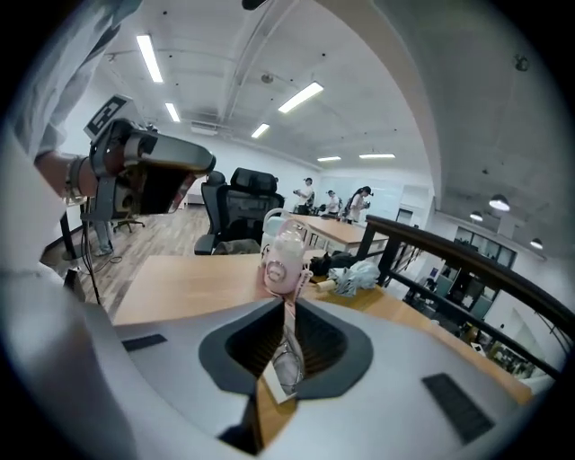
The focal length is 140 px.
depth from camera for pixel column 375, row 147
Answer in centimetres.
390.9 cm
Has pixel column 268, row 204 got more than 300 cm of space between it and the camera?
No
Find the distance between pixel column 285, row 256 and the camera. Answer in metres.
0.314 m
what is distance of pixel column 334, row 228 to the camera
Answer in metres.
1.414 m
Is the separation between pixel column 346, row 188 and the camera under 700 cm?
Yes
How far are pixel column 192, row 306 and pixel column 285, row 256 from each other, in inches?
9.6 in
